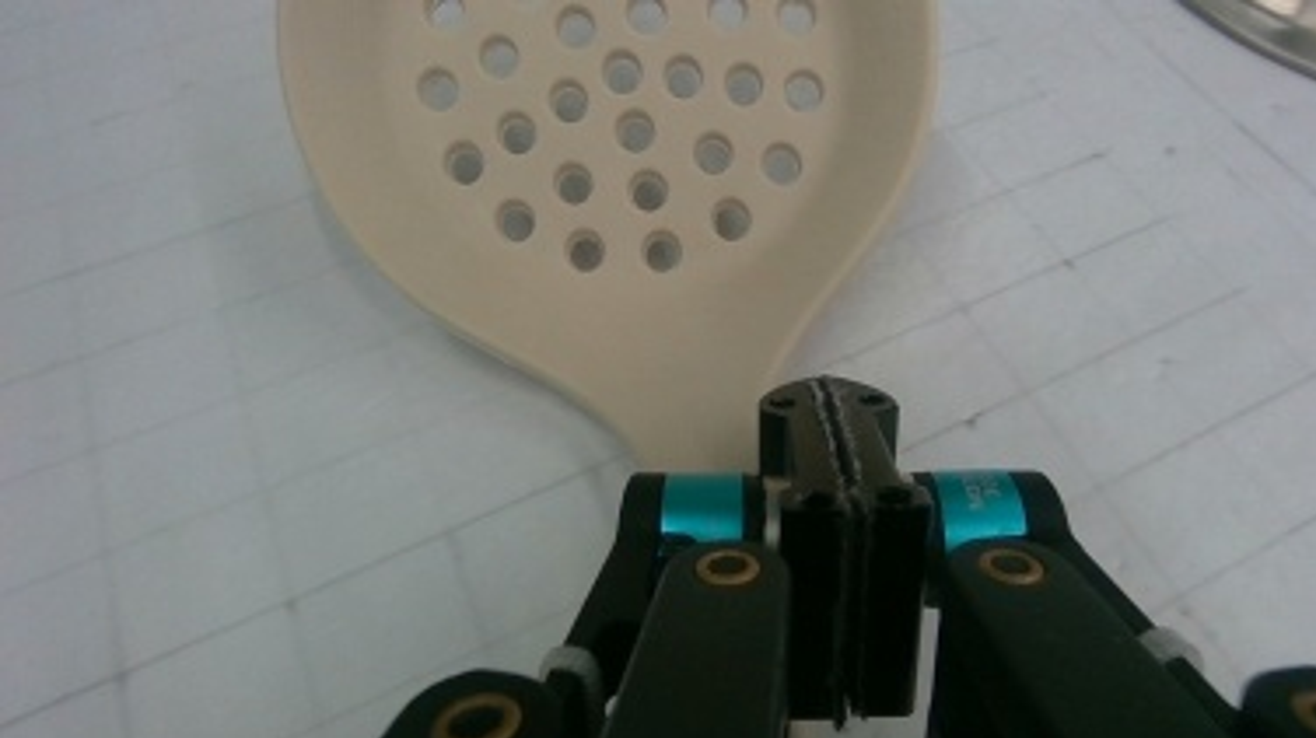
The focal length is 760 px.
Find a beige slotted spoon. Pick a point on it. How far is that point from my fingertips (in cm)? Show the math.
Where the fingertips would meet: pixel (801, 463), depth ≈ 11.2 cm
Beige slotted spoon: pixel (610, 166), depth ≈ 11.0 cm
Forward = object depth - fingertip depth = 11.0 - 11.2 = -0.2 cm
Right of the fingertips ≈ -2.8 cm
Down from the fingertips ≈ -4.3 cm
Total distance = √(forward² + right² + down²) = √((-0.2)² + (-2.8)² + (-4.3)²) = 5.1 cm
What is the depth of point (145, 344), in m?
0.132
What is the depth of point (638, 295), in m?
0.112
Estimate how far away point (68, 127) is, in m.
0.156
